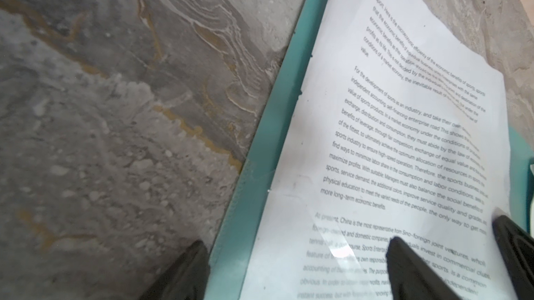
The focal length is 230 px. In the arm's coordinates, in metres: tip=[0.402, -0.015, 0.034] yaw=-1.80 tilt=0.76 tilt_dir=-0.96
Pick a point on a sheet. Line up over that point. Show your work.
Sheet: pixel (394, 162)
Spot straight below the gripper: (269, 233)
Offset right in the image ≈ 0.095 m
Offset up in the image ≈ 0.027 m
Image right, in the arm's axes = (cos(yaw), sin(yaw)) = (cos(-1.80), sin(-1.80)) = (-0.227, -0.974)
Image up, in the arm's axes = (-sin(yaw), cos(yaw)) = (0.974, -0.227)
Move = offset right × image right + offset up × image up = 0.095 × (-0.227, -0.974) + 0.027 × (0.974, -0.227) = (0.005, -0.099) m
Goal = tip + move = (0.402, -0.015) + (0.005, -0.099) = (0.407, -0.114) m
Length of the move = √(0.005² + (-0.099)²) = 0.099 m
Lined up to begin with (within 0.02 m)? 0.099 ≥ 0.02, so no
